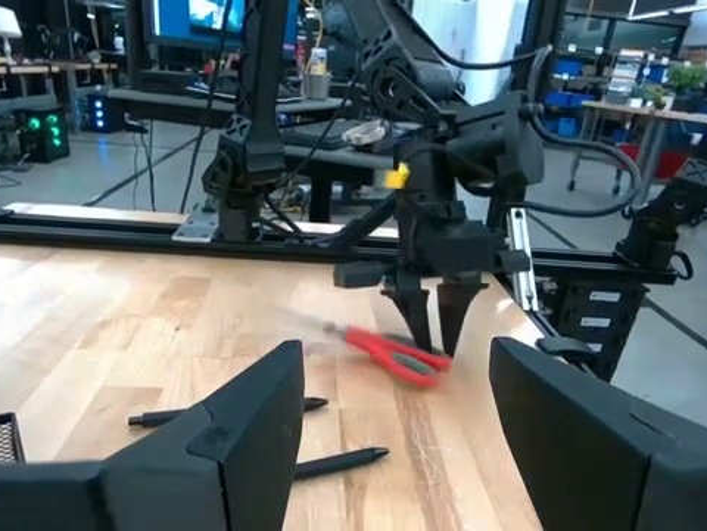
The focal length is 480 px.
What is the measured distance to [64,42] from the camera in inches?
179.34

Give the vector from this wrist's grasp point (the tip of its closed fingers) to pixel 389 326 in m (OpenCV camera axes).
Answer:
(0.029, 0.045, 0.399)

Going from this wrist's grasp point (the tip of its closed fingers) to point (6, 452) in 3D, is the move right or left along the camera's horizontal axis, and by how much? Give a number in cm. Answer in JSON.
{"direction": "left", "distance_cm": 20.1}

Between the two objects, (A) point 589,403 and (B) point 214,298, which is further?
(B) point 214,298

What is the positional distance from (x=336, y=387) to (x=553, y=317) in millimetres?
438

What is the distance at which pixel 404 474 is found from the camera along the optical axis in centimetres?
31.9

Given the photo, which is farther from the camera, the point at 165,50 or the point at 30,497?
the point at 165,50

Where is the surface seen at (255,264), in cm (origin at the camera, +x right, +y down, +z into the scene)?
(-12.9, -0.1, 62.8)

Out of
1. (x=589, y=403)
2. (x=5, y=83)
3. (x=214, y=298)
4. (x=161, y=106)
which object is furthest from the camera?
(x=5, y=83)

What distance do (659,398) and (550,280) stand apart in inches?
62.09

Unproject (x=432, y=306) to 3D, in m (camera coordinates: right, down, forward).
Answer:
(0.091, 0.047, 0.551)

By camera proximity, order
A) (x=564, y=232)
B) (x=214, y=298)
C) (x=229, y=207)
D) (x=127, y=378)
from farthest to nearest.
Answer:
(x=564, y=232) → (x=229, y=207) → (x=214, y=298) → (x=127, y=378)

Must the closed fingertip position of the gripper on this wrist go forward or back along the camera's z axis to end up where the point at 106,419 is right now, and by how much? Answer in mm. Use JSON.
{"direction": "forward", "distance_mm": 231}

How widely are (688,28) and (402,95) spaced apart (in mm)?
5814

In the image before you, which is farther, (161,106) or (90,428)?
(161,106)

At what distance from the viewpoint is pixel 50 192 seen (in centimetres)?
338.1

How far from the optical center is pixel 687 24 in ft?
15.42

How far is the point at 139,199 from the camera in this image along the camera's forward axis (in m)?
3.38

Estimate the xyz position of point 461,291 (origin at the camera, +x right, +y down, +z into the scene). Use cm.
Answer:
(10.0, 2.4, 44.2)

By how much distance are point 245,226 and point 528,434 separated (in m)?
0.59

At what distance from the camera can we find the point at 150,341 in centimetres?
43.9

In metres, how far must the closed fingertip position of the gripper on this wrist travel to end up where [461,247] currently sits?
0.29

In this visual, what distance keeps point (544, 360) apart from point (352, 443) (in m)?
0.28

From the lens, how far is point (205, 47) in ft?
4.07

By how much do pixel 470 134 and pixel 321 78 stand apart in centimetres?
117.6

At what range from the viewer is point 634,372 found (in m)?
2.04

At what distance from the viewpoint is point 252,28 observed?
1.770ft
